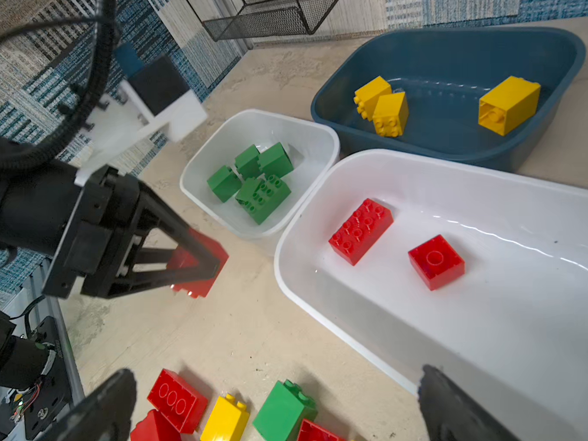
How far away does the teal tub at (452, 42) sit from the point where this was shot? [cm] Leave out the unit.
35
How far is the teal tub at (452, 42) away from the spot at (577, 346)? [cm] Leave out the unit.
31
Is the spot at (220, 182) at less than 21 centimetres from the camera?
no
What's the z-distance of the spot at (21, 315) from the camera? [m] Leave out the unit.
0.56
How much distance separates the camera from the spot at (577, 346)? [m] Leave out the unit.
0.21
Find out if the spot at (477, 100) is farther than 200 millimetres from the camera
yes
